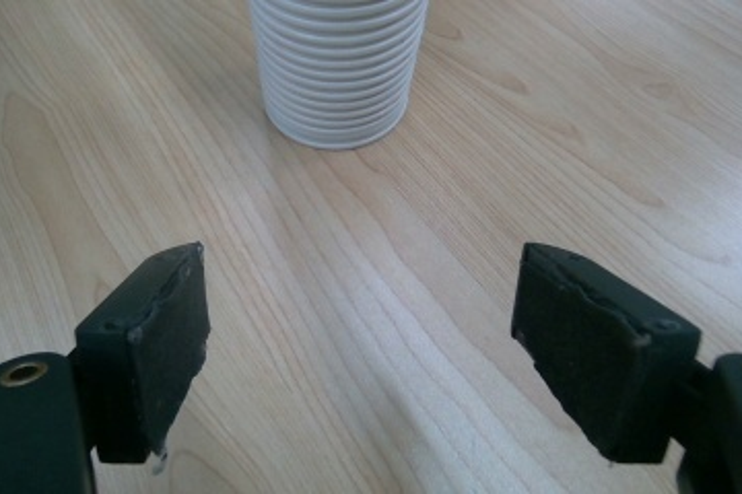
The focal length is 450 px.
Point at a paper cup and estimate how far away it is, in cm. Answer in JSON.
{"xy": [336, 46], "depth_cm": 16.3}
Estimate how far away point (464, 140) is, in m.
0.22
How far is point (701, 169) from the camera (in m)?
0.21
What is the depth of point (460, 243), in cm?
19.0
